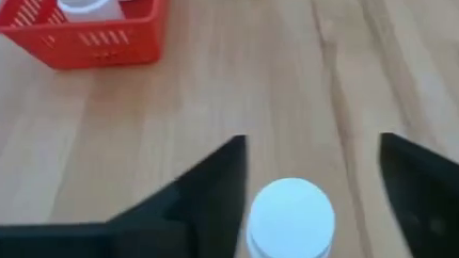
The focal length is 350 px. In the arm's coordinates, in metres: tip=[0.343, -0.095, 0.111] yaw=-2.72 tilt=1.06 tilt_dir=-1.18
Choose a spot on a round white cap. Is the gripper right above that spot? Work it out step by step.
Round white cap: at (290, 222)
Spot straight below the gripper: (297, 204)
Offset right in the image ~ -0.003 m
Offset up in the image ~ -0.007 m
Image right, in the arm's axes = (cos(yaw), sin(yaw)) = (cos(-2.72), sin(-2.72)) = (-0.912, -0.409)
Image up, in the arm's axes = (-sin(yaw), cos(yaw)) = (0.409, -0.912)
Move = offset right * image right + offset up * image up = -0.003 * (-0.912, -0.409) + (-0.007) * (0.409, -0.912) = (0.000, 0.008) m
New position = tip + move = (0.343, -0.095) + (0.000, 0.008) = (0.343, -0.087) m
Length of the move = sqrt(0.000**2 + 0.008**2) = 0.008 m
Lined up (within 0.02 m)? 0.008 < 0.02, so yes
